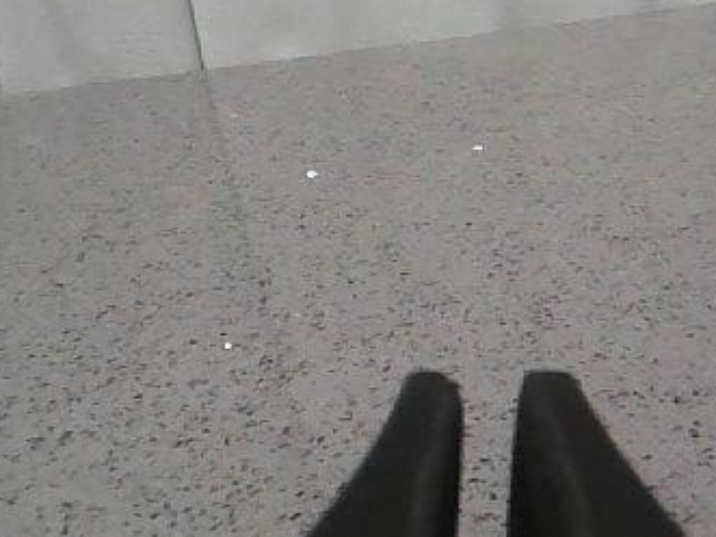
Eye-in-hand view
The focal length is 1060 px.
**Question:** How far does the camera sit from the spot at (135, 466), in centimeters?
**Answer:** It's roughly 30.0cm from the lens.

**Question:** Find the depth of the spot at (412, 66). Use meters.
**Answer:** Its depth is about 0.585m.

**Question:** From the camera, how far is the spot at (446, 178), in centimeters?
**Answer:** The depth is 43.5cm.

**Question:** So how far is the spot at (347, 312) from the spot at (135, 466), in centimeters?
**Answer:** 8.3cm

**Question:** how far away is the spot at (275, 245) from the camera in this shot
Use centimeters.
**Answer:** Its depth is about 40.6cm.

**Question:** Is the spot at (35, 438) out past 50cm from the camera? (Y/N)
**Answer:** N

